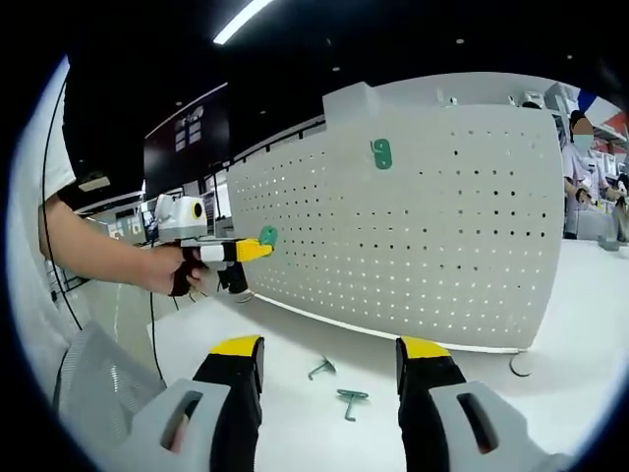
Question: Let me check the distance from pixel (x=169, y=238) to pixel (x=417, y=331).
A. 11.4 inches B. 34.5 inches C. 16.5 inches D. 23.9 inches
Answer: C. 16.5 inches

Question: Is pixel (x=366, y=407) at less than 16 inches from the camera?
A. No B. Yes
Answer: B. Yes

Question: Is it pixel (x=288, y=267) or pixel (x=169, y=238) that's closer to the camera?
A. pixel (x=169, y=238) B. pixel (x=288, y=267)
Answer: A. pixel (x=169, y=238)

Question: how far away is pixel (x=236, y=364) from the camera in this shot
A. 2.9 inches B. 4.7 inches
Answer: A. 2.9 inches

Question: Could you estimate how far pixel (x=417, y=331) is from the camera?
A. 2.4 inches B. 12.2 inches C. 7.1 inches D. 4.1 inches
Answer: B. 12.2 inches

